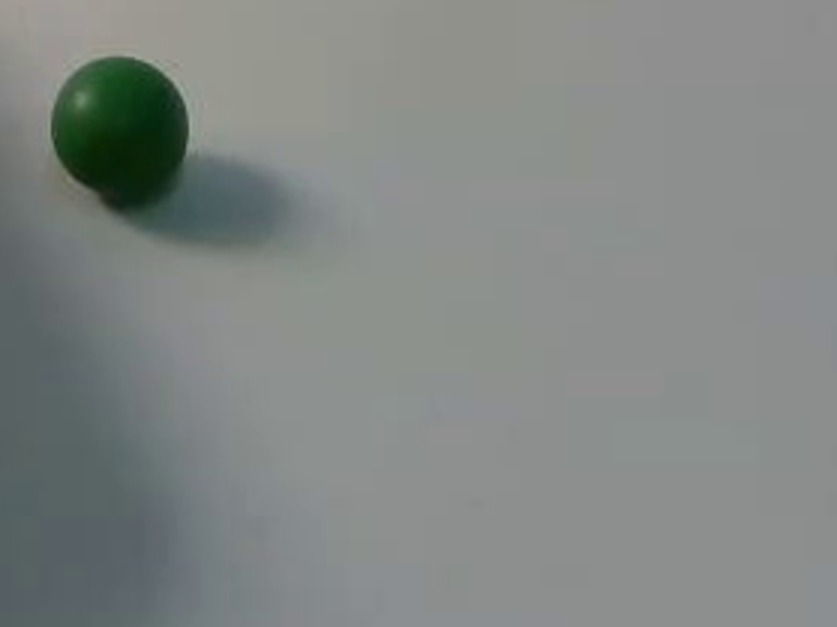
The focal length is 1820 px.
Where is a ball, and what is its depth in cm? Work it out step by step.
Location: (118, 106)
Opposite edges: (120, 58), (120, 205)
Apparent span = 205 − 58 = 147 px
True span ≈ 4.5 cm
Depth = focal length × true span ÷ apparent span = 1820 × 4.5 ÷ 147 = 55.7 cm
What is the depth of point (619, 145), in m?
0.612
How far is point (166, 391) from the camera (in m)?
0.532
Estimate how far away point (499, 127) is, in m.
0.617
